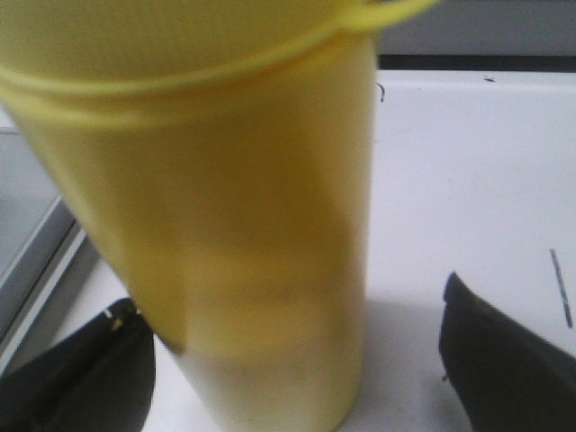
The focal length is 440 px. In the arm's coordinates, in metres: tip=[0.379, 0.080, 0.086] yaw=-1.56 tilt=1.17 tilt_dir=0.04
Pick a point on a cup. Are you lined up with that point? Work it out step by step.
Cup: pixel (214, 177)
Spot straight below the gripper: (313, 421)
Offset right in the image ≈ -0.006 m
Offset up in the image ≈ -0.013 m (measured in the arm's xy plane; from this camera angle, the point appears above the landing spot)
Image right, in the arm's axes = (cos(yaw), sin(yaw)) = (cos(-1.56), sin(-1.56)) = (0.011, -1.000)
Image up, in the arm's axes = (-sin(yaw), cos(yaw)) = (1.000, 0.011)
Move = offset right * image right + offset up * image up = -0.006 * (0.011, -1.000) + (-0.013) * (1.000, 0.011) = (-0.013, 0.006) m
New position = tip + move = (0.379, 0.080) + (-0.013, 0.006) = (0.366, 0.086) m
Distance to move = sqrt((-0.013)^2 + 0.006^2) = 0.014 m
Lined up (within 0.02 m)? 0.014 < 0.02, so yes
